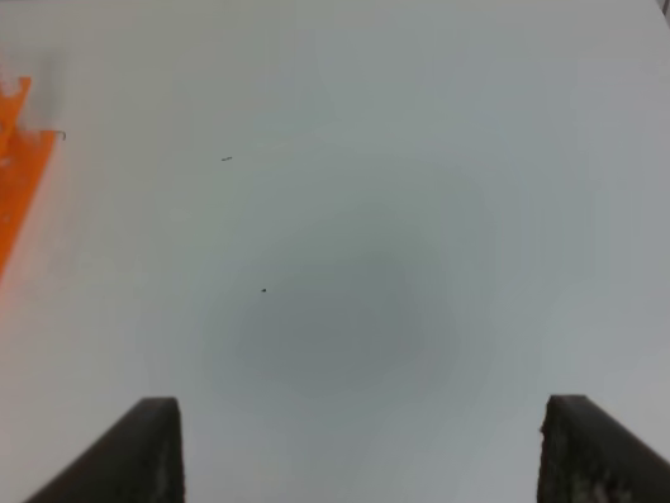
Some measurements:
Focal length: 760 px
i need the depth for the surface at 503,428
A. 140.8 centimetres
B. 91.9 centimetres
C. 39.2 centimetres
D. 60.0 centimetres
C. 39.2 centimetres
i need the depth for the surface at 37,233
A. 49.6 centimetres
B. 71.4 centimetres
A. 49.6 centimetres
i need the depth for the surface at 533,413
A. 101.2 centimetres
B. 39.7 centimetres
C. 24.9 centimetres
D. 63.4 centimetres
B. 39.7 centimetres
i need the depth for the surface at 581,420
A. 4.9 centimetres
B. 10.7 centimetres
B. 10.7 centimetres
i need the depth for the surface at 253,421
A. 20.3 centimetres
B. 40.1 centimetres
B. 40.1 centimetres
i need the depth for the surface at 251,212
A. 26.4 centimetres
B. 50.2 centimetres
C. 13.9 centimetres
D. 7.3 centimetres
B. 50.2 centimetres
